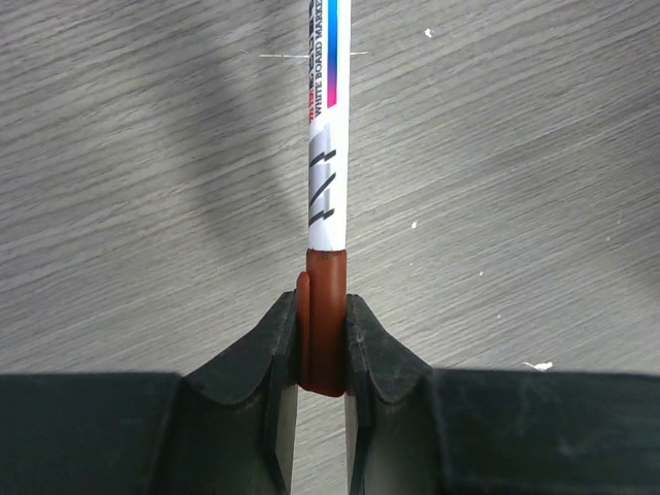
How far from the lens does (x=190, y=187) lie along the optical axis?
6.29 inches

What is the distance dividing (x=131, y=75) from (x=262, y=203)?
60 millimetres

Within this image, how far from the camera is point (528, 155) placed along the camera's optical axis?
0.612 ft

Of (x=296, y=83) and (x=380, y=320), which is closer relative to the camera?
(x=296, y=83)

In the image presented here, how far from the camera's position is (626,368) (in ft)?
0.878

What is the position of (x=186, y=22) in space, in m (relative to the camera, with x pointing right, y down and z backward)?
(-0.045, -0.070, -0.137)

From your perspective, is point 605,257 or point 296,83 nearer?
point 296,83

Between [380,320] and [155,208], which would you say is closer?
[155,208]

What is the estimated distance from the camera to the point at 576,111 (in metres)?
0.183

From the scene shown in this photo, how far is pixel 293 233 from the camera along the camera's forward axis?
0.582 feet

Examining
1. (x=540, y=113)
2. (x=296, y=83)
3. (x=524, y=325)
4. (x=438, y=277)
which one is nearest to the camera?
(x=296, y=83)

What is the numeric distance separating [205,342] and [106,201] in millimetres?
71

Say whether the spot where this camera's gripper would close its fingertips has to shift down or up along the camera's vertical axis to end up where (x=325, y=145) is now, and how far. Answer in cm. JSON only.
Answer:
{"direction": "up", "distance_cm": 4.4}

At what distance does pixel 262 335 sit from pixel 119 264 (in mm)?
92

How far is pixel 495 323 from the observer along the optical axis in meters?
0.225

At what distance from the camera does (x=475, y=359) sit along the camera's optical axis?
233 millimetres

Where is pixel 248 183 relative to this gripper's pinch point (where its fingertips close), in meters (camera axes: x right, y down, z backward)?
(-0.027, -0.042, -0.015)

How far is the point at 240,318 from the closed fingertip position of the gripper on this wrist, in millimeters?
53

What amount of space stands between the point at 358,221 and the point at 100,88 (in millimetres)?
102

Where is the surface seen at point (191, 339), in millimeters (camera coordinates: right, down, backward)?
(-59, 39, -188)

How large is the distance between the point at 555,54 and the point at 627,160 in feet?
0.216

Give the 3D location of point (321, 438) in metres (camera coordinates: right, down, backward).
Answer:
(-0.005, 0.100, -0.232)

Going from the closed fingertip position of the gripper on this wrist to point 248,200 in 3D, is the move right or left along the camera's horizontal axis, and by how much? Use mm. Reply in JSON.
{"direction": "left", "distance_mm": 27}

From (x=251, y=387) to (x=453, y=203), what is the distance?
0.140 metres

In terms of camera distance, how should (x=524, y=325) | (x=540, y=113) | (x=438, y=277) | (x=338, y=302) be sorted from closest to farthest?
1. (x=338, y=302)
2. (x=540, y=113)
3. (x=438, y=277)
4. (x=524, y=325)

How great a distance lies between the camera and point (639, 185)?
20.7cm

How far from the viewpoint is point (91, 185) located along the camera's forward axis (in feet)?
0.498
